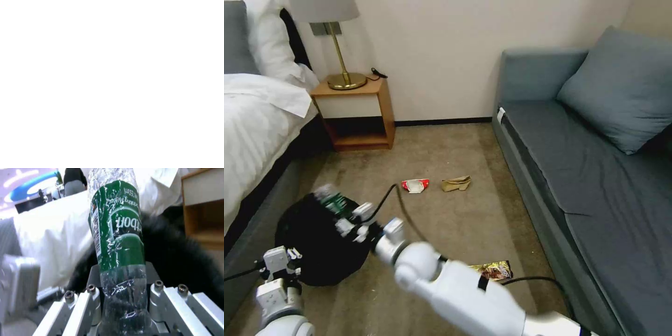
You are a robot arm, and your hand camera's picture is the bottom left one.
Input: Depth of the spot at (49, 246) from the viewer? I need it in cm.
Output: 43 centimeters
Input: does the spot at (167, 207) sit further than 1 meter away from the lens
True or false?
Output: False
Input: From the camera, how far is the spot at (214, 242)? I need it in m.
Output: 0.81 meters
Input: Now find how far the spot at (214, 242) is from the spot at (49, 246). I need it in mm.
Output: 1036 millimeters
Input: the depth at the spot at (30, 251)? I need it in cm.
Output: 40 centimeters
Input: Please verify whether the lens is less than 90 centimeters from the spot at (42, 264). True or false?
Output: True
